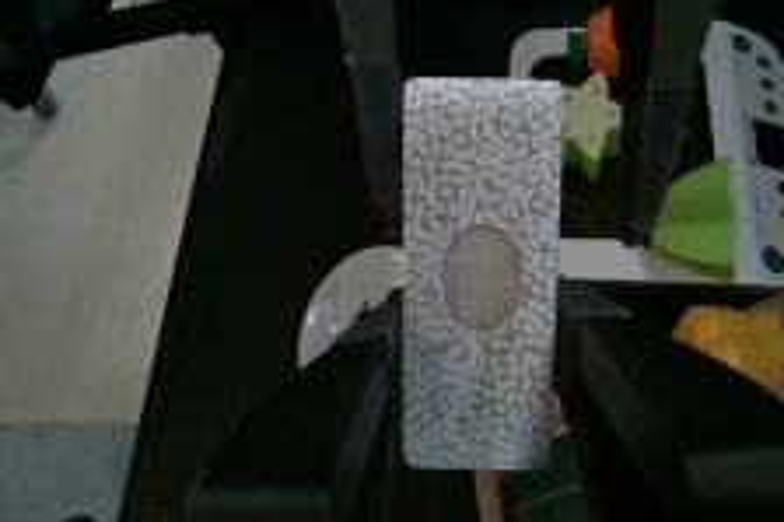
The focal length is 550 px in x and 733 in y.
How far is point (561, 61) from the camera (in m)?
0.390
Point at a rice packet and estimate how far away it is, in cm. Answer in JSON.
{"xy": [477, 271], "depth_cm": 12.2}
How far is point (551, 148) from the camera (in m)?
0.119
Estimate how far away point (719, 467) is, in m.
0.072
